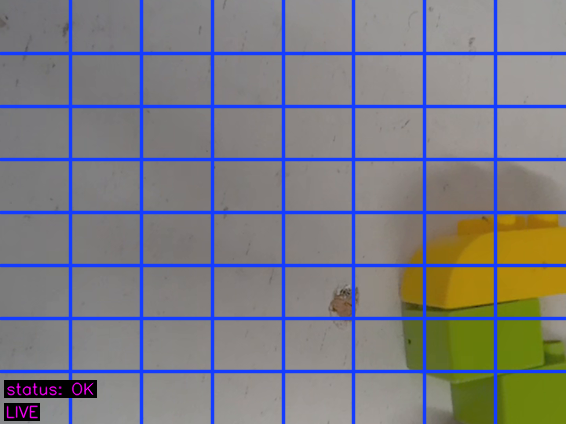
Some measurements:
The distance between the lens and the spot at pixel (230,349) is 6.3 inches.
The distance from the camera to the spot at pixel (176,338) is 6.2 inches.
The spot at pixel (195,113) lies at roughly 6.6 inches from the camera.
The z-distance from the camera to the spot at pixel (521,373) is 5.8 inches.
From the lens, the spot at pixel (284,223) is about 6.7 inches away.
